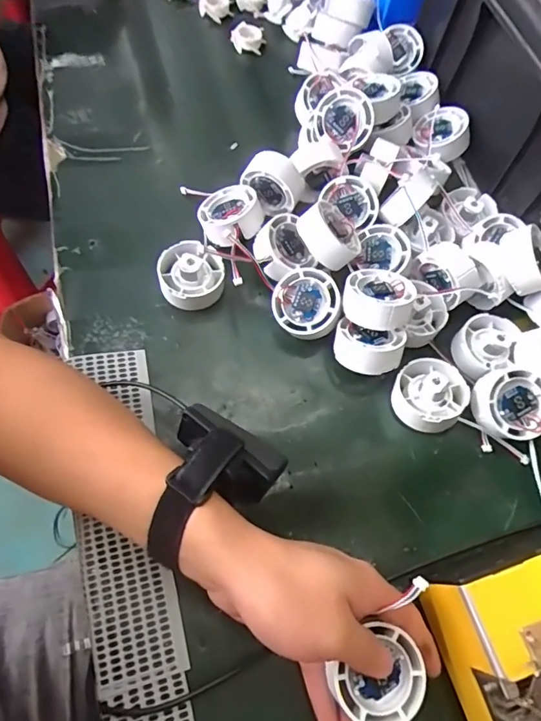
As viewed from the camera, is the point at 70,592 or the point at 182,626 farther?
the point at 70,592

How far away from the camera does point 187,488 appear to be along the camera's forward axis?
26.1 cm

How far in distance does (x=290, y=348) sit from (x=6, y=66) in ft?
2.359

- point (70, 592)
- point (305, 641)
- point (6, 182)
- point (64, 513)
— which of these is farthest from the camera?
point (64, 513)

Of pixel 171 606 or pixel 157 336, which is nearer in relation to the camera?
pixel 171 606

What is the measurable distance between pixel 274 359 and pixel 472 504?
0.620ft

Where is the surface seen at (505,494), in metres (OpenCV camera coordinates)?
(0.178, 0.102, 0.356)

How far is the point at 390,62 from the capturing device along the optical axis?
49.7cm

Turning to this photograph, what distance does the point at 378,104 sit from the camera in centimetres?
44.5

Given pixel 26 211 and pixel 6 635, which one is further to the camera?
pixel 26 211

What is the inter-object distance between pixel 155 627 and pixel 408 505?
19.0 centimetres

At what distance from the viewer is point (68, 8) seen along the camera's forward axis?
22.08 inches

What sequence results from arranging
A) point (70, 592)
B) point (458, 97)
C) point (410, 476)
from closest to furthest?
point (410, 476) → point (70, 592) → point (458, 97)

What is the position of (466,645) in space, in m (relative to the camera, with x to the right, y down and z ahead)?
(0.113, 0.165, 0.271)

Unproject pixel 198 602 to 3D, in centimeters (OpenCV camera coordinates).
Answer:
(-4.7, 15.8, 30.7)

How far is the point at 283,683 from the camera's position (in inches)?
11.24

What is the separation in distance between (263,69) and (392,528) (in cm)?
55.8

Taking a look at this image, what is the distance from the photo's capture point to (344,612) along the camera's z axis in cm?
24.1

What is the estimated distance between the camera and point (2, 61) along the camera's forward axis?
0.731m

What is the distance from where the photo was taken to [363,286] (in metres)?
0.373

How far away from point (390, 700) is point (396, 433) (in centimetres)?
17.1

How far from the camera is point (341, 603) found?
0.789 feet

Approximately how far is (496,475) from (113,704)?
0.301m
